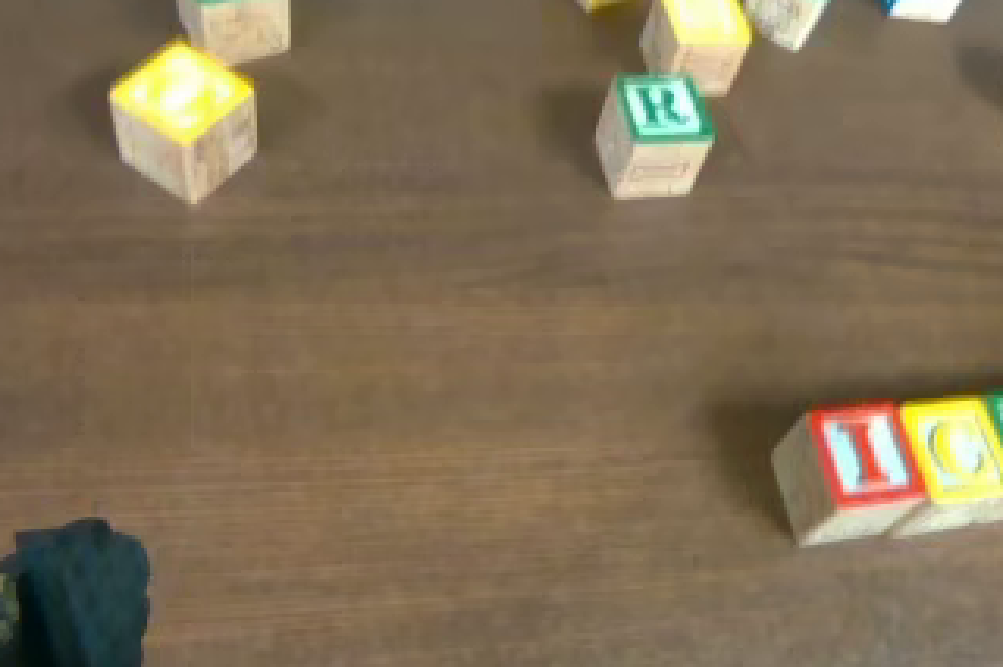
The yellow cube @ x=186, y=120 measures 4.3 centimeters across.
